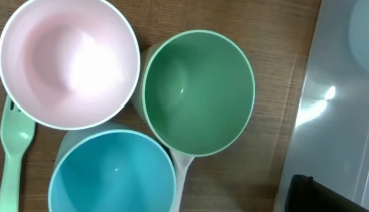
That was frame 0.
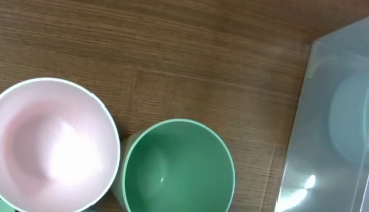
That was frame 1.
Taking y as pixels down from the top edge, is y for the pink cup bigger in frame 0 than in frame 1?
no

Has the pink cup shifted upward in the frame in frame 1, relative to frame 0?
no

